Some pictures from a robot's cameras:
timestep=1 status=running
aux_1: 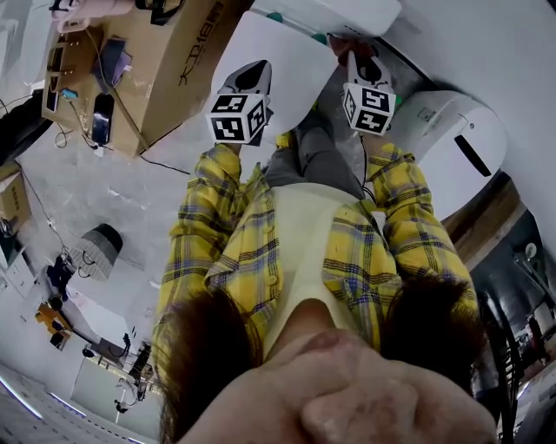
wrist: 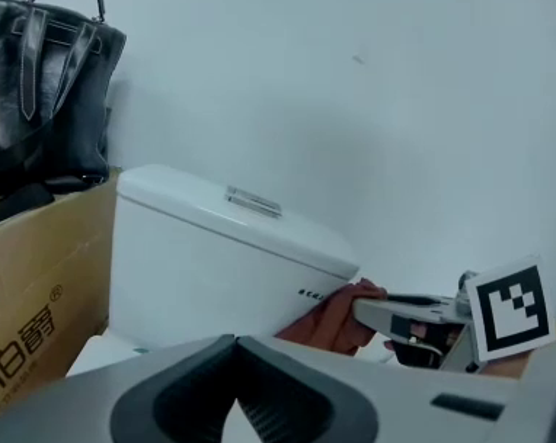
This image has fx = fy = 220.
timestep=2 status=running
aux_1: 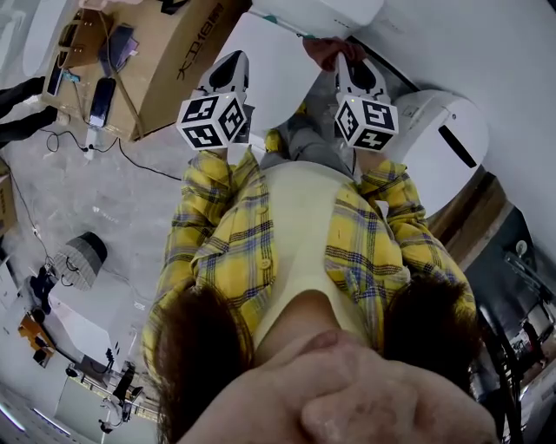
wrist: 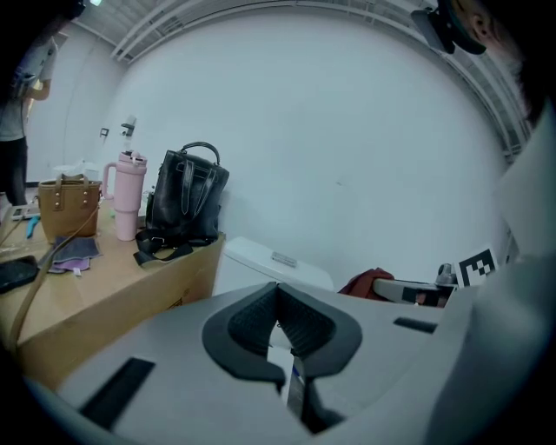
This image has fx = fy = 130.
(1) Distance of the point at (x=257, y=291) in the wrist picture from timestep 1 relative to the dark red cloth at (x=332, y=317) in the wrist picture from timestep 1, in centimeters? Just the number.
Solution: 11.0
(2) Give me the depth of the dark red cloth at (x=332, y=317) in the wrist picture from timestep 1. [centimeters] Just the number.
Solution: 24.4
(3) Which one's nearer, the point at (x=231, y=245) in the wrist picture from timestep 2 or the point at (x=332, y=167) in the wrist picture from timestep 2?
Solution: point at (x=231, y=245) in the wrist picture from timestep 2
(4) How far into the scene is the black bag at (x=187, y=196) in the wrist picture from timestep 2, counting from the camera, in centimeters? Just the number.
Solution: 34.6
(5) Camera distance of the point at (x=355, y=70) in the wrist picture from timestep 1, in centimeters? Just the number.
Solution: 40.4
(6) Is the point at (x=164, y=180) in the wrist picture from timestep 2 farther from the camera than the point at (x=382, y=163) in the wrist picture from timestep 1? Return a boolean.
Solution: false
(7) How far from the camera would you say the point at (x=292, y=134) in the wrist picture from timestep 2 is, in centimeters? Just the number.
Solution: 50.7
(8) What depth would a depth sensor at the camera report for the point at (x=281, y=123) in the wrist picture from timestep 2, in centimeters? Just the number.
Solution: 50.7
